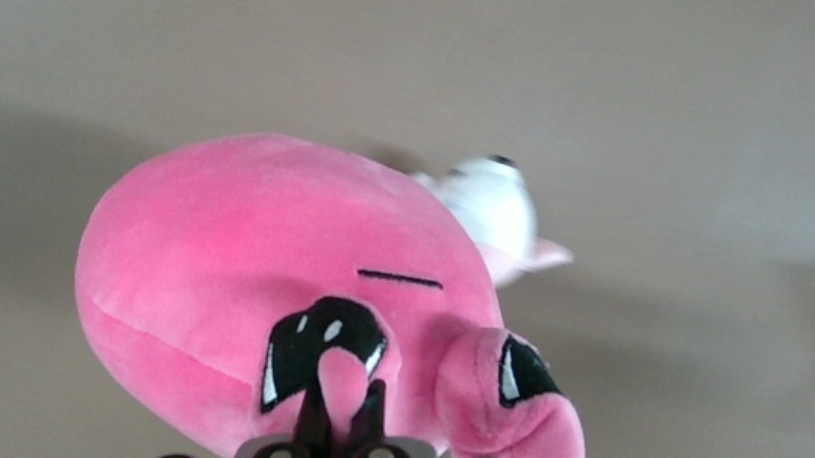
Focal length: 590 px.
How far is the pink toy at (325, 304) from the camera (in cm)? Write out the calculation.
Actual size ≈ 14.6 cm
Endpoints: (75, 275), (501, 326)
Size in pixels = √((501 - 75)² + (326 - 275)²) = 429 px
Distance = focal length × actual size / size in pixels = 590 × 14.6 / 429 = 20.1 cm
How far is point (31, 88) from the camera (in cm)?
49.1
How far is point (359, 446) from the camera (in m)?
0.125
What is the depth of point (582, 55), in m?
0.635
